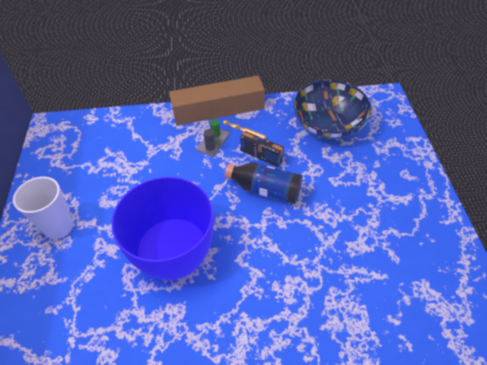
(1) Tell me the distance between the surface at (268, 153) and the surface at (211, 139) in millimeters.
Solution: 122
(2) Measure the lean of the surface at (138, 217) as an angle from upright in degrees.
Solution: 13
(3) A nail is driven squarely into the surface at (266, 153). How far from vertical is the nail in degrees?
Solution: 90
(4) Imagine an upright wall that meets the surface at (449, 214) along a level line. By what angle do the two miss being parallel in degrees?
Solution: 90
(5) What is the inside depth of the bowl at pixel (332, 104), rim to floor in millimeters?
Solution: 54
